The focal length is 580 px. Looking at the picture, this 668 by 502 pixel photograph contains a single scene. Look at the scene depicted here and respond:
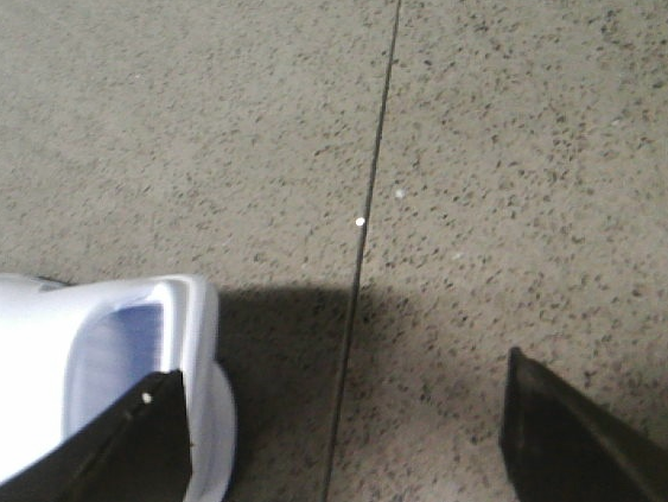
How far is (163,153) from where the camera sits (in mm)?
347

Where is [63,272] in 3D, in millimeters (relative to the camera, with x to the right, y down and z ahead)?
(-166, 13, 360)

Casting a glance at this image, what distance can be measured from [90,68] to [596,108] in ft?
1.180

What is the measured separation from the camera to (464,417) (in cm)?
20.1

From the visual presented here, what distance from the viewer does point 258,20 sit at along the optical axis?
0.342 metres

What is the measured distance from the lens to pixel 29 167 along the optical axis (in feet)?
1.411

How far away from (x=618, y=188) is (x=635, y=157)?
0.039 ft

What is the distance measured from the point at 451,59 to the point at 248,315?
0.145 meters

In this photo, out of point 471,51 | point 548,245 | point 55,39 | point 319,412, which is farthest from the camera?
point 55,39

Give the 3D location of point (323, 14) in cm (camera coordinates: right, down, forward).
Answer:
(-0.6, -12.6, 31.3)

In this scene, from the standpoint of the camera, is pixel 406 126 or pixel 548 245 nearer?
pixel 548 245

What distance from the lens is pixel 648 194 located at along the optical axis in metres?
0.194

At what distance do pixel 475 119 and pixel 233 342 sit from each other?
0.144m

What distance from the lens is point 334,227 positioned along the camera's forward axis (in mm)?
259

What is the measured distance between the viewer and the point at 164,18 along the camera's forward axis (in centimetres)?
40.1

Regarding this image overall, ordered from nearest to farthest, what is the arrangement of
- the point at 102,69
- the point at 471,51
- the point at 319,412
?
the point at 319,412
the point at 471,51
the point at 102,69

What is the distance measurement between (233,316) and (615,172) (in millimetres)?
170

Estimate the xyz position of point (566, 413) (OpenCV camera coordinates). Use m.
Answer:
(0.035, 0.025, 0.090)

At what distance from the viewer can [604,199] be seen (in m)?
0.201

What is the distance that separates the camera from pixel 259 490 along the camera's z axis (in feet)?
0.767

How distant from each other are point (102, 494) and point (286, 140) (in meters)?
0.233

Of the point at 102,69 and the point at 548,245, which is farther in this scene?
the point at 102,69

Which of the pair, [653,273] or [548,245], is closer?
[653,273]
